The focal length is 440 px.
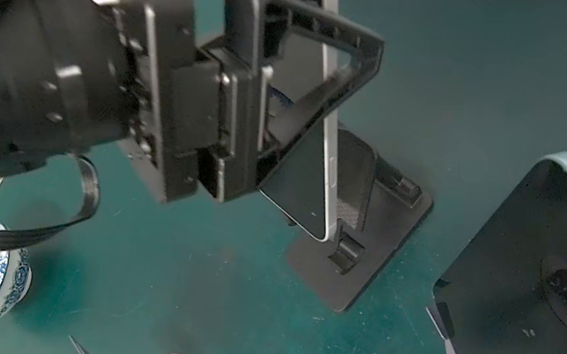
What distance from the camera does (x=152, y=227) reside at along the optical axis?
0.46 metres

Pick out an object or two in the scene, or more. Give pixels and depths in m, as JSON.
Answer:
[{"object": "blue-edged phone", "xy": [557, 293], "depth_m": 0.170}]

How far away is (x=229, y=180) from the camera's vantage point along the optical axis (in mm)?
149

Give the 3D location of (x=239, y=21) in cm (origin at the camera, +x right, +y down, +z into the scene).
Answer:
(-1.4, -4.3, 13.4)

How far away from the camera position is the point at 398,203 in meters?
0.36

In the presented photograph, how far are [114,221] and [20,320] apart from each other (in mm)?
161

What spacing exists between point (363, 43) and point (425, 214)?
0.20 meters

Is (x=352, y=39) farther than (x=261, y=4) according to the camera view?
Yes

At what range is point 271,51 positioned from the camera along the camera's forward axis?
0.14m

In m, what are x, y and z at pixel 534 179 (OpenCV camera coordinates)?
(0.094, 0.002, 0.172)

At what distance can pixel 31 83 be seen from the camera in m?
0.12

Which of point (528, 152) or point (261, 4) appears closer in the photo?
point (261, 4)

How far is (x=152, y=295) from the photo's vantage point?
428mm

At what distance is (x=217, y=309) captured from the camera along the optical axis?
0.39 meters

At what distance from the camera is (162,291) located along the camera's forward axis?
1.395 ft

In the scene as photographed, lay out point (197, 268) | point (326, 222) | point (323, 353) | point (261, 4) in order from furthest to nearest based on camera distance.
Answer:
point (197, 268)
point (323, 353)
point (326, 222)
point (261, 4)

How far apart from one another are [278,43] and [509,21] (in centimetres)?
33.0

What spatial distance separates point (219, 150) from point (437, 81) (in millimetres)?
301
